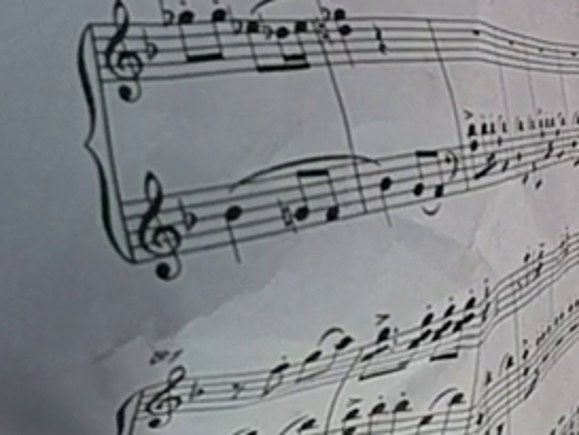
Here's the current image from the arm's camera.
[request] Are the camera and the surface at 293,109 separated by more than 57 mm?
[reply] yes
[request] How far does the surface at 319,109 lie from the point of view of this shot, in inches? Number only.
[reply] 4.8
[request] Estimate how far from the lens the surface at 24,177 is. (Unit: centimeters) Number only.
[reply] 10.1
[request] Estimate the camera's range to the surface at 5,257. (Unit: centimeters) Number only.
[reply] 10.0
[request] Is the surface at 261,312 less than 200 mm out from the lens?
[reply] yes
